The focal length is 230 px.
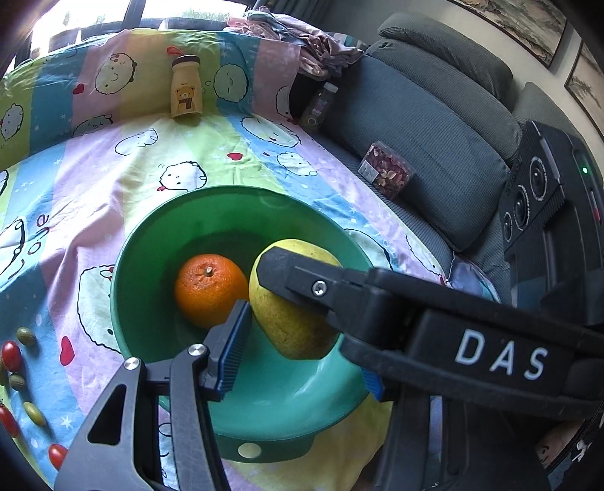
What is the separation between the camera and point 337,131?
2.026ft

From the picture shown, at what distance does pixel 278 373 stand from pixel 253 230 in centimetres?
14.5

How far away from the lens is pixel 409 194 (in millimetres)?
553

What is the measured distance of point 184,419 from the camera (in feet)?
0.151

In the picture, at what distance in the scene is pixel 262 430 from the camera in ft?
0.318

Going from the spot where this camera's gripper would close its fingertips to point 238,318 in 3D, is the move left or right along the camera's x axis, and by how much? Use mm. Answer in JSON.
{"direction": "left", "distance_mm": 29}

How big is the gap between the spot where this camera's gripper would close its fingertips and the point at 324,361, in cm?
9.5

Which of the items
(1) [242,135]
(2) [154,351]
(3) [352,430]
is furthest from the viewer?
(1) [242,135]

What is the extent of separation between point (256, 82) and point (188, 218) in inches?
20.35

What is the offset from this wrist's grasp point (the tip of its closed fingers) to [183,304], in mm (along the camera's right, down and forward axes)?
(-90, 9, 25)

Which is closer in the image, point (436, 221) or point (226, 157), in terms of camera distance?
point (226, 157)

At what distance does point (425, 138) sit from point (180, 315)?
0.660 metres

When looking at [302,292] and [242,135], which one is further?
[242,135]

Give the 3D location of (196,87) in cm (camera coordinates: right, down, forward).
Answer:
(-21.4, -32.1, 34.8)

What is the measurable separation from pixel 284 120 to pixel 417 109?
393mm

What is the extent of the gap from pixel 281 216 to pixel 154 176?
19.5 cm

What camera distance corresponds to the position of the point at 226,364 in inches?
2.94

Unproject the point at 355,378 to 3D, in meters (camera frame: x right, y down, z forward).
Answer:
(0.036, 0.091, 0.139)

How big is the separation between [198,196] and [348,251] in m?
0.146

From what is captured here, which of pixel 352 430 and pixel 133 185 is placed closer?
pixel 352 430

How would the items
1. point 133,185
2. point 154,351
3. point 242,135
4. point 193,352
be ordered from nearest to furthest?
point 193,352 < point 154,351 < point 133,185 < point 242,135

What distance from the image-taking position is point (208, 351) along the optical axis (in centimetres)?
7.6

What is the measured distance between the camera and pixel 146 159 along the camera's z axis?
266 mm

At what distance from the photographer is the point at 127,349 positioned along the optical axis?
8.6cm

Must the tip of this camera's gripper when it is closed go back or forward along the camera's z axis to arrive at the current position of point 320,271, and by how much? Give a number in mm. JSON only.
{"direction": "back", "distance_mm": 52}

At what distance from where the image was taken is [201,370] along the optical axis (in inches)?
2.76

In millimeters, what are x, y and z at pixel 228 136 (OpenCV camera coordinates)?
(-145, -216, 398)
